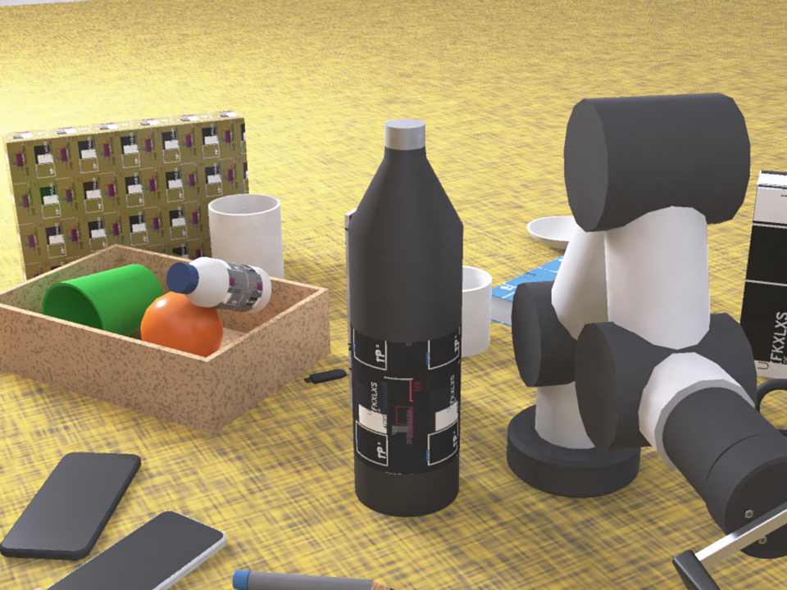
Q: Say whether the box at (x=122, y=185) is located less than 60 cm from the camera that shot this.
A: No
Q: From where this photo was taken, how far away is the cup at (x=109, y=297)? [cm] Leave out the unit.
A: 108
Q: Report the depth value at the bottle at (x=220, y=284). [cm] Leave out the unit.
A: 102
Q: Can you see whether the spot at (x=330, y=577) or the spot at (x=771, y=362) is farther from the camera?
A: spot at (x=771, y=362)
Q: Is the spot at (x=11, y=167) less than 190 cm out from the lens?
A: Yes
Q: The spot at (x=649, y=283) — depth? [cm] Leave out the unit.
A: 68
